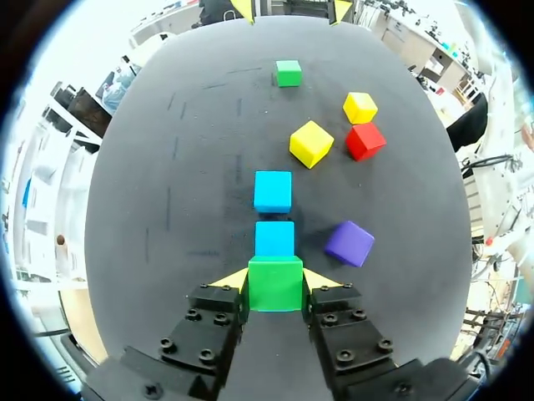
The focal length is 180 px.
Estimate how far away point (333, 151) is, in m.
0.184
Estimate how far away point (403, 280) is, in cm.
14.9
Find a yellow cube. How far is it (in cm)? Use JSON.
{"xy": [310, 142], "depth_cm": 15.3}
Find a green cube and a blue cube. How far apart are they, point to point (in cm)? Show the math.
Green cube: pixel (275, 276), depth ≈ 9.3 cm
Blue cube: pixel (273, 184), depth ≈ 14.5 cm
Gap across the image ≈ 5.7 cm
Depth gap = 14.5 − 9.3 = 5.2 cm
Distance = √(gap across the image² + depth gap²) = √(5.7² + 5.2²) = 7.7 cm
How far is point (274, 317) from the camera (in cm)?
14.7
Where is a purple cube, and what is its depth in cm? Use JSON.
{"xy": [349, 244], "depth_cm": 13.3}
